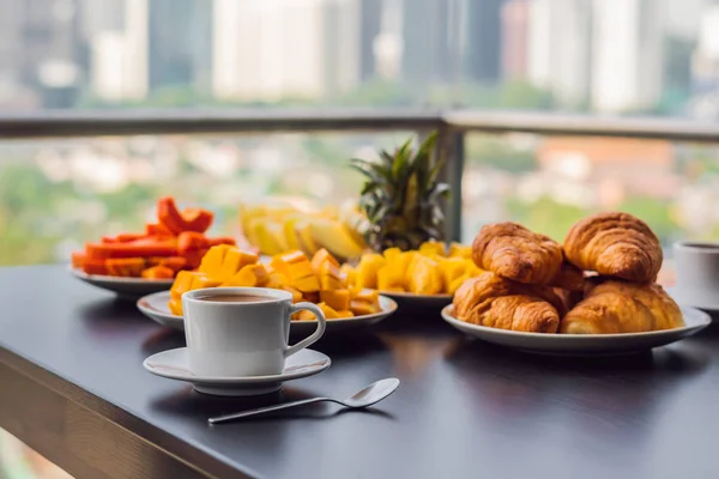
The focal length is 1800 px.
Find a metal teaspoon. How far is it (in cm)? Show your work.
Location: (351, 401)
Opposite edges: (207, 420), (397, 387)
Span in pixels = √((397 - 207)² + (420 - 387)²) = 193 px
True span ≈ 15.4 cm
Depth = focal length · true span / span in pixels = 1800 · 15.4 / 193 = 143.6 cm
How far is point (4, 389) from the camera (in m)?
1.669
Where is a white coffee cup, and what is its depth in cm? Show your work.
Location: (242, 331)
Opposite edges: (185, 334), (324, 327)
Span in pixels = √((324 - 185)² + (334 - 327)²) = 139 px
True span ≈ 11.2 cm
Depth = focal length · true span / span in pixels = 1800 · 11.2 / 139 = 145.0 cm
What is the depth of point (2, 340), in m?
1.672
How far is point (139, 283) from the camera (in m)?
1.862
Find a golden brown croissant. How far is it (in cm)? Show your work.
Location: (622, 310)
Opposite edges: (562, 319), (677, 305)
Span in pixels = √((677 - 562)² + (319 - 305)²) = 116 px
True span ≈ 10.1 cm
Depth = focal length · true span / span in pixels = 1800 · 10.1 / 116 = 156.7 cm
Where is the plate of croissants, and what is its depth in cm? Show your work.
Location: (572, 291)
Opposite edges: (461, 286), (708, 317)
Span in pixels = √((708 - 461)² + (317 - 286)²) = 249 px
True span ≈ 21.9 cm
Depth = focal length · true span / span in pixels = 1800 · 21.9 / 249 = 158.3 cm
